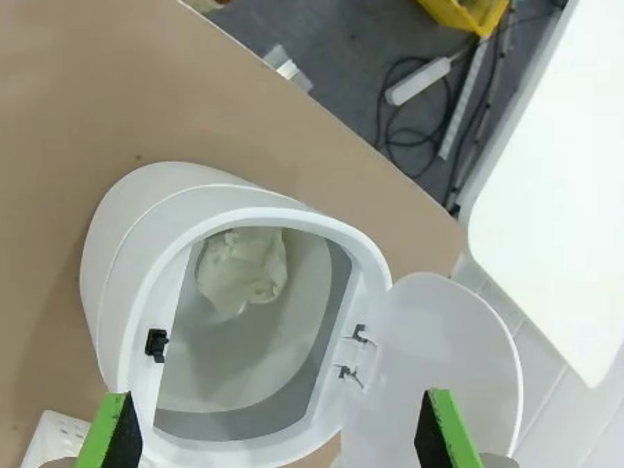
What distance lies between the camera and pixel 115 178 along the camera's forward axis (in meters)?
0.29

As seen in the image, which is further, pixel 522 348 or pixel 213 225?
pixel 522 348

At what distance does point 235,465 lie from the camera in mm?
224

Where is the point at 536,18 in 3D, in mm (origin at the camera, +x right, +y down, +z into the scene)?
(887, -854, 1722)

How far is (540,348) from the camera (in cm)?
136.4

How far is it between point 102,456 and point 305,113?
0.29 meters

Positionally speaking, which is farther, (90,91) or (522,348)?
(522,348)

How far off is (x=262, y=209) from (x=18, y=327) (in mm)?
201

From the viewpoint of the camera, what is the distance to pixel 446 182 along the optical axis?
5.488ft

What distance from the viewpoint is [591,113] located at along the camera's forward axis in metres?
0.55

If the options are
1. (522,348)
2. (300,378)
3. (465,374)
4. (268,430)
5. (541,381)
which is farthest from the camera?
(522,348)

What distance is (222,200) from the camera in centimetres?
19.8

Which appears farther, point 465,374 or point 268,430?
point 268,430

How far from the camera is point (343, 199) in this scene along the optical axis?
0.38 m

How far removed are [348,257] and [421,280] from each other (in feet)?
0.15

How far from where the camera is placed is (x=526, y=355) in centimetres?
137.6

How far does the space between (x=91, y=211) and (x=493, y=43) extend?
169.1cm

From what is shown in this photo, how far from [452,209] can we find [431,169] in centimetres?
18.6

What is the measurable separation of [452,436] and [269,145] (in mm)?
262

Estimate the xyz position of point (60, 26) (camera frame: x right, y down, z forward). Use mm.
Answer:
(-143, -122, 248)

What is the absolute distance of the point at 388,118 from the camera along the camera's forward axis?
1472 mm

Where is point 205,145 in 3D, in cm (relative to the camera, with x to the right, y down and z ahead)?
(-6.8, -5.7, 31.5)

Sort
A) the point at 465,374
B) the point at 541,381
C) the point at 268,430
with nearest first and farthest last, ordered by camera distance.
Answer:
the point at 465,374 < the point at 268,430 < the point at 541,381
